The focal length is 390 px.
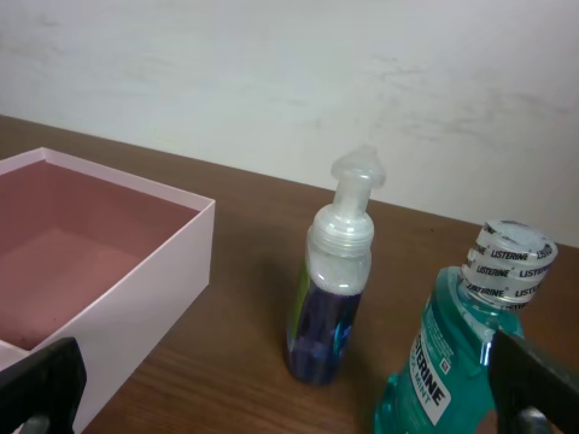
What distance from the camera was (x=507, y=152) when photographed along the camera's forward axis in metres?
0.558

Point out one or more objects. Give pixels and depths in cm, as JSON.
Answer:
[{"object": "teal Listerine bottle", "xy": [466, 350], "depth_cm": 18.4}]

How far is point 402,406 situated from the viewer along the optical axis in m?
0.237

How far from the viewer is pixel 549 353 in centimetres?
38.5

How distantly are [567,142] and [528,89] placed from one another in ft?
0.307

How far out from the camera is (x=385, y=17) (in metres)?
0.508

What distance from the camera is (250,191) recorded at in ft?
1.914

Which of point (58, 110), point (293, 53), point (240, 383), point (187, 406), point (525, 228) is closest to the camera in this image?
point (525, 228)

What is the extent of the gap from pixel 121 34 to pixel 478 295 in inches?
24.14

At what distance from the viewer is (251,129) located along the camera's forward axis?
613 millimetres

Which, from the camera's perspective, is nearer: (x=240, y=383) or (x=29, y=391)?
(x=29, y=391)

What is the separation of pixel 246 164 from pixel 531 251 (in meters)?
0.510

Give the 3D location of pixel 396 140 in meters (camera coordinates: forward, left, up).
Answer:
(0.579, -0.155, 0.112)

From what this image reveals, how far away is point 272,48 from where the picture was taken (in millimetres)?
552

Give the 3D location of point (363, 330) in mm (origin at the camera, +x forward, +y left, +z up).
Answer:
(363, -68, -105)

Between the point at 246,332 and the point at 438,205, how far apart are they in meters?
0.403

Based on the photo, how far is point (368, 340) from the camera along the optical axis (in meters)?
0.354

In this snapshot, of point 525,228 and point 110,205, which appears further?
point 110,205
